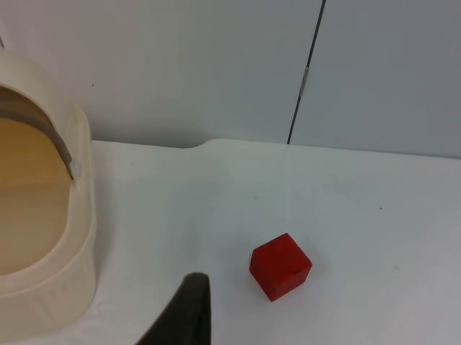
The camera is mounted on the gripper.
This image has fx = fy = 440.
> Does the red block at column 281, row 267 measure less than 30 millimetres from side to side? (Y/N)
N
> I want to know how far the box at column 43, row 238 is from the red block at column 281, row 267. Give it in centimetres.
Best guess: 29.7 centimetres.
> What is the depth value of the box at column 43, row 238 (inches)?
Estimated at 21.7 inches.
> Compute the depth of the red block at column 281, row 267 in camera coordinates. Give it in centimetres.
Around 49.9 centimetres.
